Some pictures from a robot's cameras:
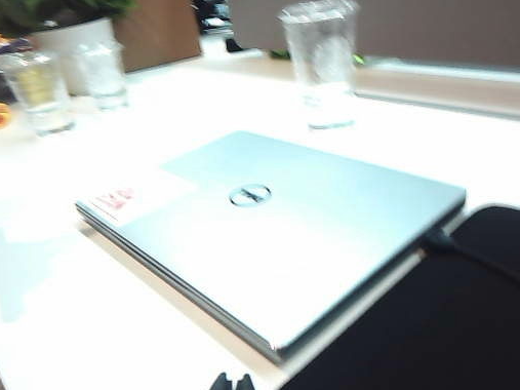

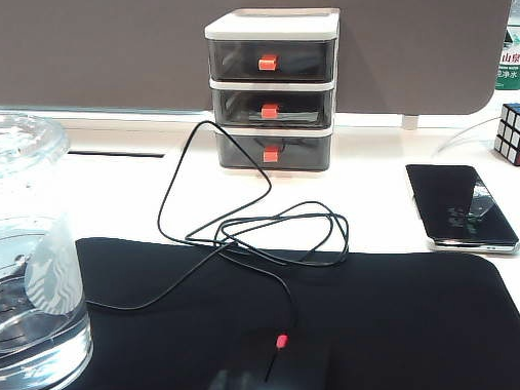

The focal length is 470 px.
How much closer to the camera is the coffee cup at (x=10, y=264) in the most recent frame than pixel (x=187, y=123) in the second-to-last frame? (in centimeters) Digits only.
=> 51.0
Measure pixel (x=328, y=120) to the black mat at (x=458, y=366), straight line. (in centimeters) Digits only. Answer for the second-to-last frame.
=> 39.0
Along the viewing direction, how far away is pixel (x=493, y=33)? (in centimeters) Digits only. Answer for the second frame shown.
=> 56.8
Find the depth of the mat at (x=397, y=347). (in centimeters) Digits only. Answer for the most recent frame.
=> 29.1
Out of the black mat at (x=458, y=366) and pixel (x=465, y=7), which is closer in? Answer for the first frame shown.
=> black mat at (x=458, y=366)
